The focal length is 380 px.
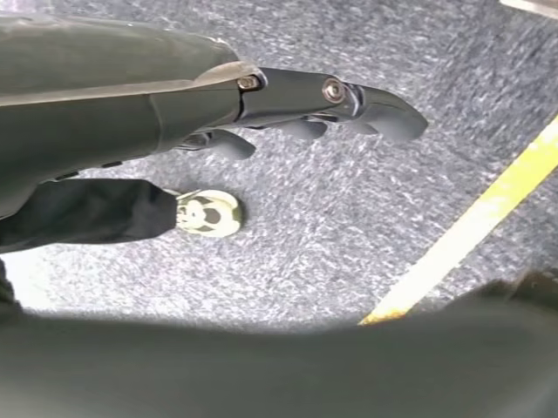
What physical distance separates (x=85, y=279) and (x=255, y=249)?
19.1cm

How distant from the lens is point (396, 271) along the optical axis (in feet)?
1.098

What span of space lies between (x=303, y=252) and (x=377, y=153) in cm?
11.1

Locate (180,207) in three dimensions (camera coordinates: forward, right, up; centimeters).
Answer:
(33.5, -8.5, 0.1)

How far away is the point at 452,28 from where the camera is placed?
0.285 meters

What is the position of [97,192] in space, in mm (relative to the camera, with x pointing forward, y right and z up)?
(303, -142, 13)

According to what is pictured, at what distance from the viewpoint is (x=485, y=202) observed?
0.309m

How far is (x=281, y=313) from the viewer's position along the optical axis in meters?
0.357

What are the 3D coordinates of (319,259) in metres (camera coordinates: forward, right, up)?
(0.342, 0.037, -0.046)

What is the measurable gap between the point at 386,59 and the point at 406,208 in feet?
0.417

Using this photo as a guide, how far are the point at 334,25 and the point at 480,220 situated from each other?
8.13 inches

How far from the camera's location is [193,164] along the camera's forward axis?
356 millimetres

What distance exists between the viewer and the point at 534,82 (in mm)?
280

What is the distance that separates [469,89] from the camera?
0.293m

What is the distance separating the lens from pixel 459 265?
1.058 ft

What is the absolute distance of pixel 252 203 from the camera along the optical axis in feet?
1.135

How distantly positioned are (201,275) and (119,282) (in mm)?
94

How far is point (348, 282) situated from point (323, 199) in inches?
3.14
